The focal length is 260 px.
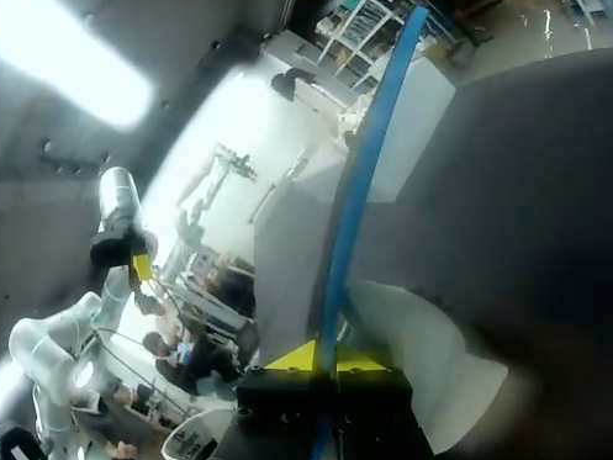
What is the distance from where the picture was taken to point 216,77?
4067mm

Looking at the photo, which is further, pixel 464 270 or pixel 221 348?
pixel 221 348

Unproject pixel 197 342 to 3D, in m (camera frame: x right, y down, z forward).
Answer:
(-0.959, 0.944, 1.969)

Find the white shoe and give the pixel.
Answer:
[431, 364]

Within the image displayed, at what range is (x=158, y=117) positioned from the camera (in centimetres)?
385.7

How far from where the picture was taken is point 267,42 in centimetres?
415.9

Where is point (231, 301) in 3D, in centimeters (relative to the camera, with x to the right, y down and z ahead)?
(-113.5, 104.4, 367.5)

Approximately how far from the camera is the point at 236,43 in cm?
402.6

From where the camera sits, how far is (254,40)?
13.440ft

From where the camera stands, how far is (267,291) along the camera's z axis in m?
0.739

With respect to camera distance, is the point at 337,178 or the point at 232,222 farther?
the point at 232,222

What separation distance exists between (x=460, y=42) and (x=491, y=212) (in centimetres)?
347.7

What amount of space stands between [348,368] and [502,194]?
22.4cm

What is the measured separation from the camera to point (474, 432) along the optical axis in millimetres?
103

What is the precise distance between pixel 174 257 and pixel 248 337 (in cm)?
83.9

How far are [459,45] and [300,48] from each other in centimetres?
316.6

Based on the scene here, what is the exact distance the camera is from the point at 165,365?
6.144 ft

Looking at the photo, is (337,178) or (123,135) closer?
(337,178)
